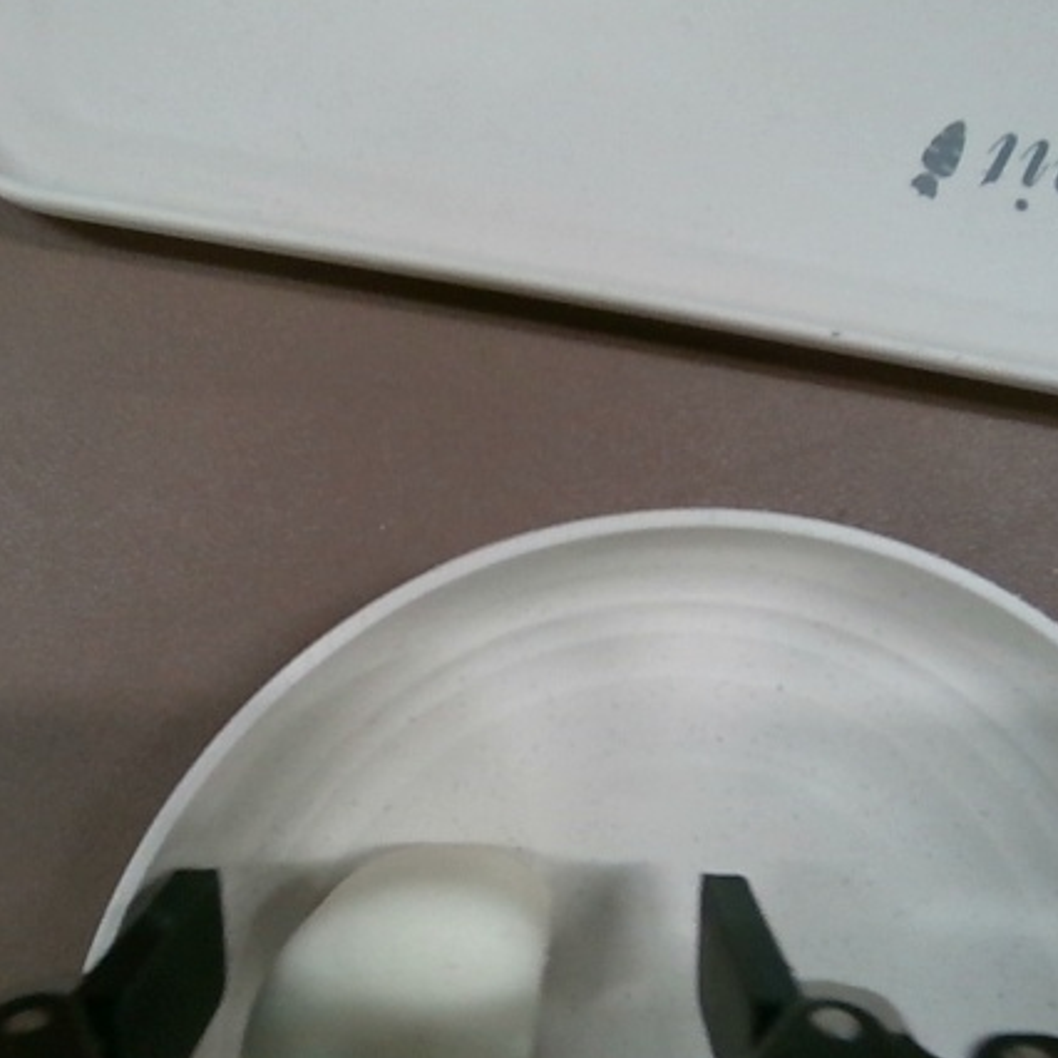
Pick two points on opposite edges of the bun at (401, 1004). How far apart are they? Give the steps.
Actual size ≈ 4.2 cm
Edge pixels: (254, 1004), (542, 1004)
Size in pixels = 542 - 254 = 288 px
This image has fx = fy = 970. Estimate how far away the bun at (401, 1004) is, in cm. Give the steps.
Depth = focal length × actual size / size in pixels = 970 × 4.2 / 288 = 14.1 cm
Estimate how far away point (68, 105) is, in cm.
17.0
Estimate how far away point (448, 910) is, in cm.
14.4
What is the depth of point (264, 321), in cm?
17.3
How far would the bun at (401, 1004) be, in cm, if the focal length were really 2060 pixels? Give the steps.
Depth = focal length × actual size / size in pixels = 2060 × 4.2 / 288 = 30.0 cm
